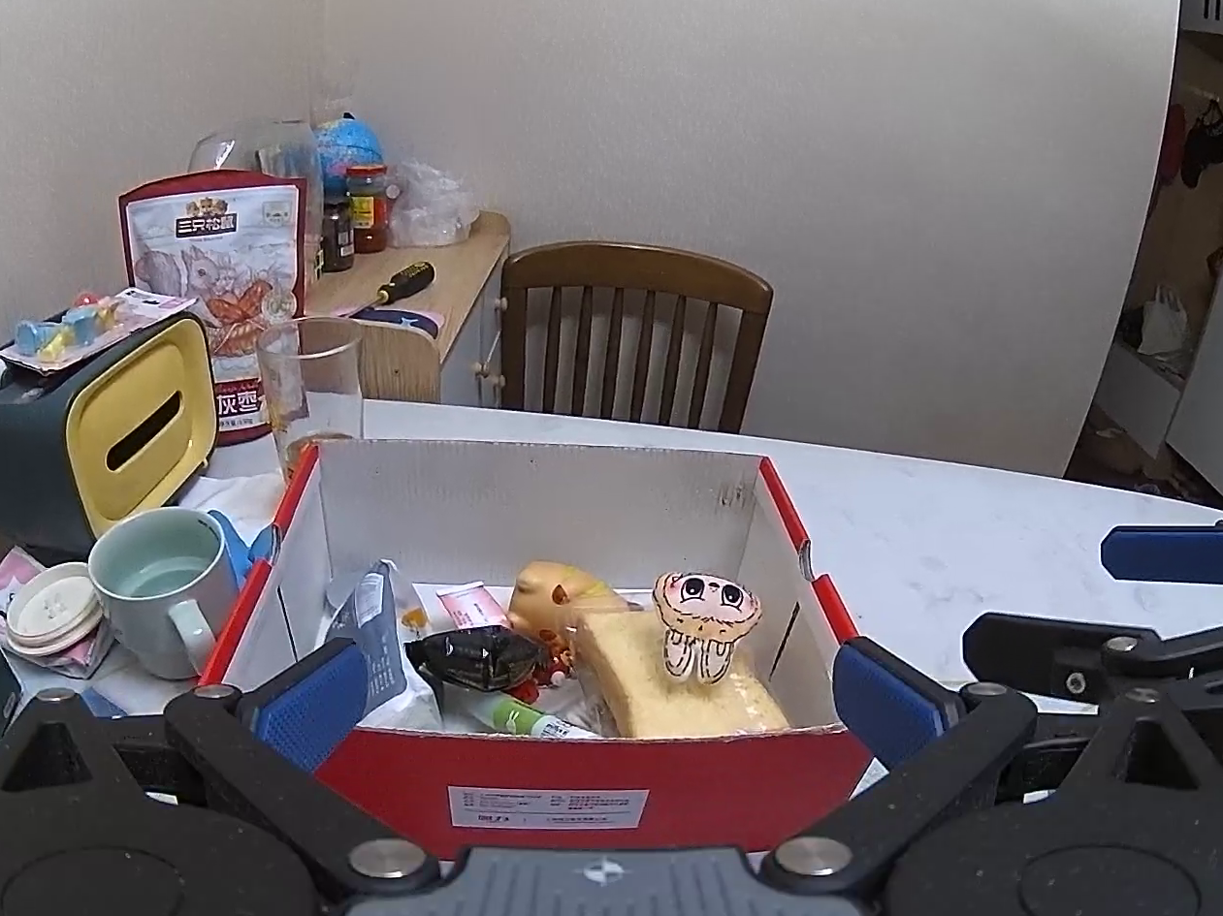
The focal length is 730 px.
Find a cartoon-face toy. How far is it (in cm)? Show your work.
Position in the image: (703, 610)
Edge pixels: (704, 681), (708, 575)
Span in the image = √((708 - 704)² + (681 - 575)²) = 106 px
True span ≈ 5.1 cm
Depth = focal length × true span / span in the image = 730 × 5.1 / 106 = 35.1 cm
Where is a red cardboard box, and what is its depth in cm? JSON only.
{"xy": [444, 509], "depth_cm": 44.3}
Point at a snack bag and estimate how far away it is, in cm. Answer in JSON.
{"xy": [218, 237], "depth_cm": 53.8}
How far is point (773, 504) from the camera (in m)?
0.416
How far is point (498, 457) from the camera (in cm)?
43.0
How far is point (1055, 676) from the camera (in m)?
0.141
